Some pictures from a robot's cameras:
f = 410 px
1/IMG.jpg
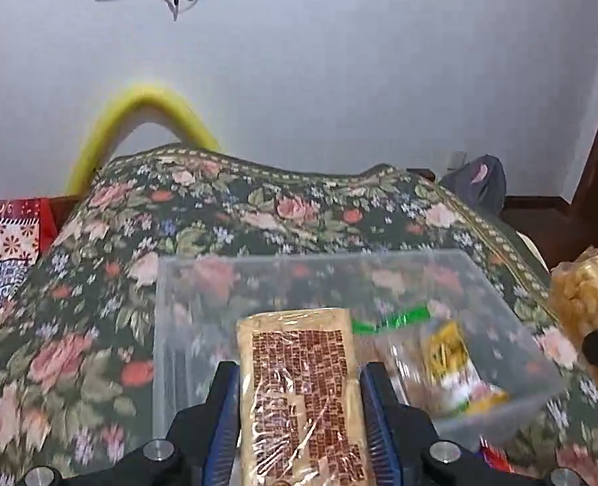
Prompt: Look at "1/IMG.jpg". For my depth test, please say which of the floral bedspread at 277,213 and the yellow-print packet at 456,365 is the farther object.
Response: That's the floral bedspread.

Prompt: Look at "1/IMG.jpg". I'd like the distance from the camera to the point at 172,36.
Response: Looks like 1.14 meters.

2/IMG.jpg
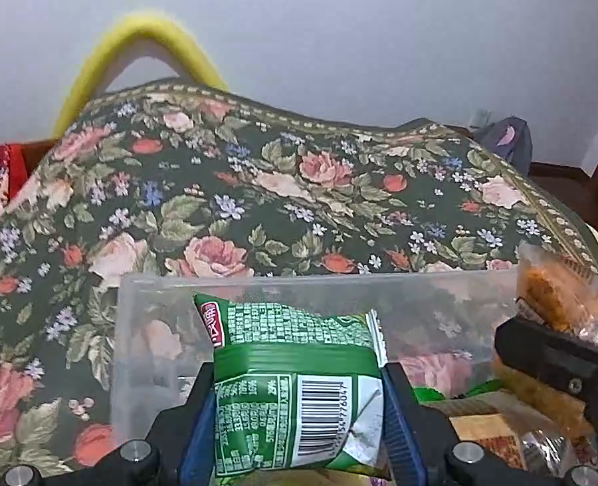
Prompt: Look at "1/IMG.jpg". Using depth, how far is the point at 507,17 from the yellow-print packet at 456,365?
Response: They're about 1.65 meters apart.

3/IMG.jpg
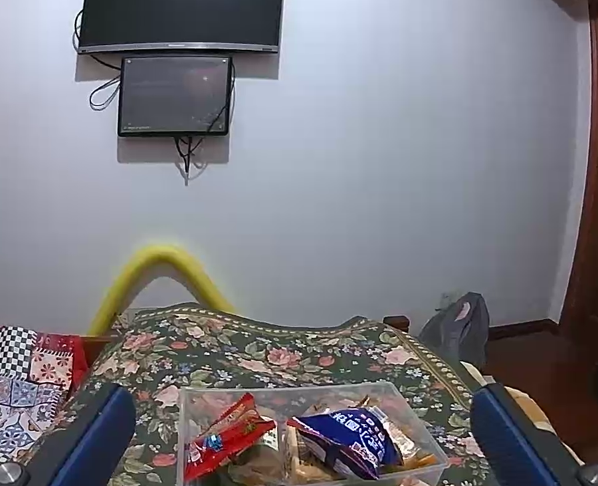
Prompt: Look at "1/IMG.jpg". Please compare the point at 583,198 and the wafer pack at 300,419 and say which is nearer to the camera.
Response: The wafer pack at 300,419, by the look of it.

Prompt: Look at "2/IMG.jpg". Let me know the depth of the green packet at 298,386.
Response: It's about 0.10 meters away.

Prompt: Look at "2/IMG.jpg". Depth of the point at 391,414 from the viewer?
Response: It's about 0.10 meters away.

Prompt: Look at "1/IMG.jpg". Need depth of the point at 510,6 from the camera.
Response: The point at 510,6 sits about 1.31 meters away.

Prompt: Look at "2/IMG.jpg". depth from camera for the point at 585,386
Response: Its depth is about 0.09 meters.

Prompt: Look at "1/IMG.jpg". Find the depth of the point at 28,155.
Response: 1.19 meters.

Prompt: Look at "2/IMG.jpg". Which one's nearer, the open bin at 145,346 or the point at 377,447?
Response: Closer: the point at 377,447

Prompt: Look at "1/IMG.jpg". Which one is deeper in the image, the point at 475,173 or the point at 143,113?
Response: Farther: the point at 475,173

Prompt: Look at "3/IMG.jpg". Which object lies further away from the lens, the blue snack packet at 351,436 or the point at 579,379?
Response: I'd go with the point at 579,379.

